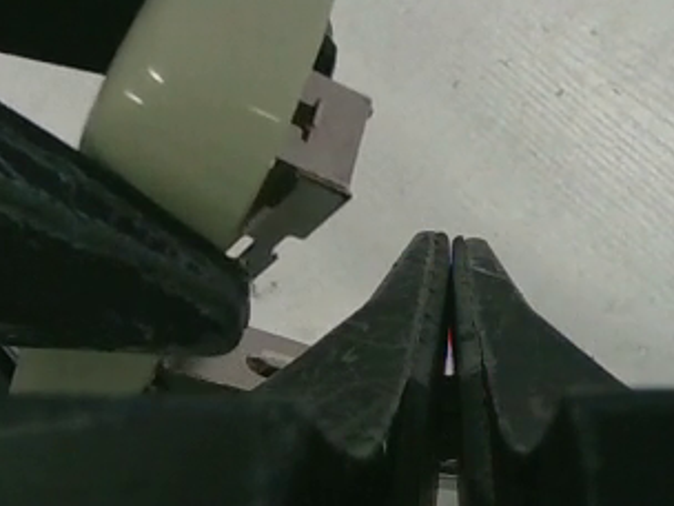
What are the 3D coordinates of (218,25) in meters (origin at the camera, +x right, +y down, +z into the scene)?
(-0.011, -0.021, 0.081)

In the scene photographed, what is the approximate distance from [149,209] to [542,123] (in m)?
0.240

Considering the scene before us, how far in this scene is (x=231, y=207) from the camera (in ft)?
0.272

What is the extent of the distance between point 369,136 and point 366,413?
0.855 feet

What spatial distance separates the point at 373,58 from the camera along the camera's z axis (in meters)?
0.334

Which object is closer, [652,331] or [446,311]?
[446,311]

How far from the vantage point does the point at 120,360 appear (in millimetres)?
117

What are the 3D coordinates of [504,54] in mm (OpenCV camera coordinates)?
(61, -73, 311)

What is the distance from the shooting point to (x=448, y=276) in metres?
0.130

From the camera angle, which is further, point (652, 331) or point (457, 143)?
point (457, 143)

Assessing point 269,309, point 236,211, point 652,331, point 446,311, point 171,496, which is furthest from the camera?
point 269,309

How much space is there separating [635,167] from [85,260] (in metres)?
0.242

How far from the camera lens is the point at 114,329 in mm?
91

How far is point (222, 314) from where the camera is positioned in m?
0.088

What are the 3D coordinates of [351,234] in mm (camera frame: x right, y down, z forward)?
(6, -7, 329)

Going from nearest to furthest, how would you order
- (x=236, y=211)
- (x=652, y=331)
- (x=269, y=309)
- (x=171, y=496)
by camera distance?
1. (x=171, y=496)
2. (x=236, y=211)
3. (x=652, y=331)
4. (x=269, y=309)

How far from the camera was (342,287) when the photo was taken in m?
0.328

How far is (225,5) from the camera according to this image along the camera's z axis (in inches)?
3.23

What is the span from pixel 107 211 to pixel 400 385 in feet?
0.103

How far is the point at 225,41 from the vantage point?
0.080 metres

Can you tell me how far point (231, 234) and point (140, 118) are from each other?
1.4cm

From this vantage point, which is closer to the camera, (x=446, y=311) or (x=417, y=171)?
(x=446, y=311)

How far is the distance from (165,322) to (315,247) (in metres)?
0.246
